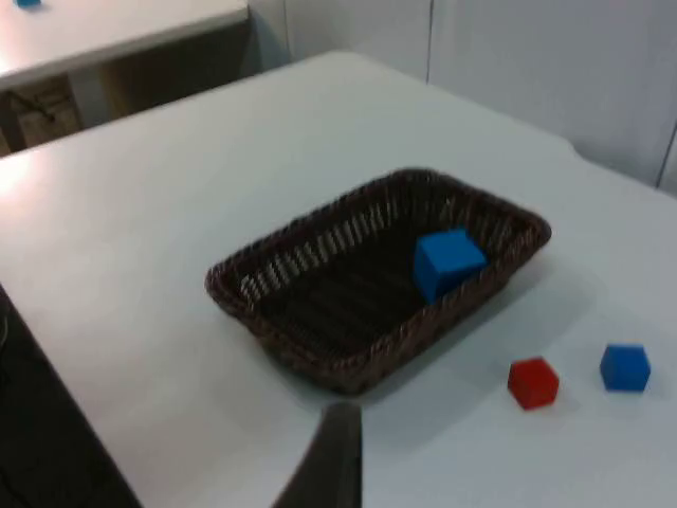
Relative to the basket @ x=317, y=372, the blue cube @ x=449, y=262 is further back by 93 millimetres.
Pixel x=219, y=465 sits 497 millimetres from the camera.
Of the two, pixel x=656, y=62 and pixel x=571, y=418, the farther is pixel x=656, y=62.
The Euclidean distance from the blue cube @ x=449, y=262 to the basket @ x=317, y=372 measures 170 millimetres.
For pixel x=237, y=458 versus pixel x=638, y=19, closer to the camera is pixel x=237, y=458.
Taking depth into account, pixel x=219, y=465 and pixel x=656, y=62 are 648 millimetres apart.
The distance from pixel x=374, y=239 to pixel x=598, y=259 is 235 millimetres.
